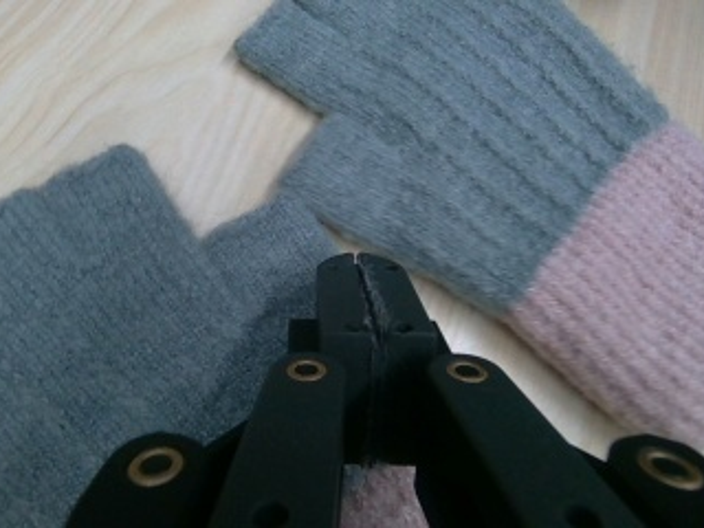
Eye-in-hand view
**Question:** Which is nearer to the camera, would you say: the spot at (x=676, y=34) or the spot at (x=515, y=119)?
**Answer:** The spot at (x=515, y=119).

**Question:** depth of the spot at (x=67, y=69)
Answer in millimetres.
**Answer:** 128 mm.

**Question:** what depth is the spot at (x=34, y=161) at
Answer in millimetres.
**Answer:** 117 mm.

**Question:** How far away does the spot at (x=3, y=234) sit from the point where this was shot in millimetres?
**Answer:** 109 mm.

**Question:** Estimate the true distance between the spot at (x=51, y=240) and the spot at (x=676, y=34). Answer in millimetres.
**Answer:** 218 mm.

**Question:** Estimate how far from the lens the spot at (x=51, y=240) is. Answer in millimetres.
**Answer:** 111 mm.

